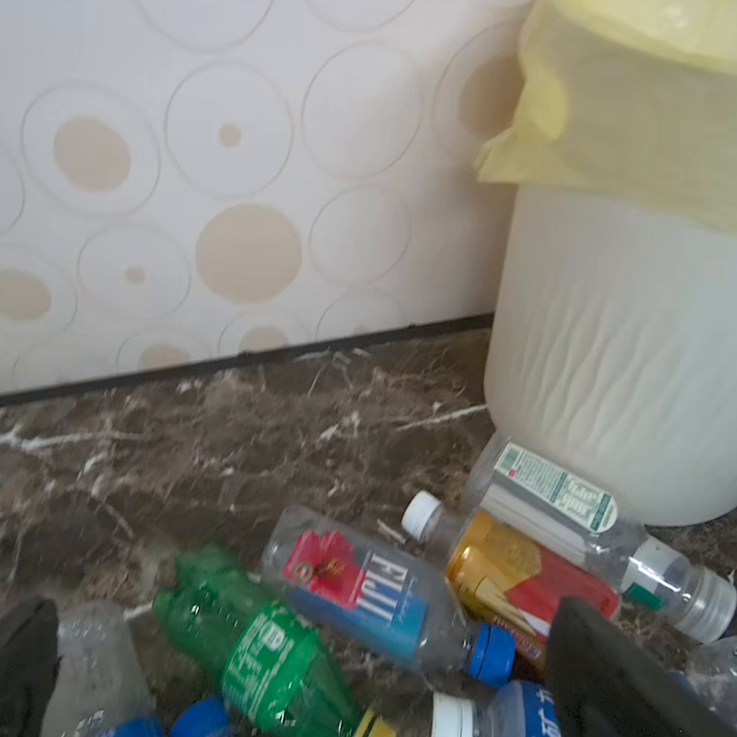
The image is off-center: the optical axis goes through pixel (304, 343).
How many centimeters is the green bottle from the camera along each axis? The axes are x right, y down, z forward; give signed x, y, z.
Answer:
-4.5, 15.5, 29.9
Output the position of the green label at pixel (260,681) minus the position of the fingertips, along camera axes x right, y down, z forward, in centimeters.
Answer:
-2.2, 12.5, 18.2
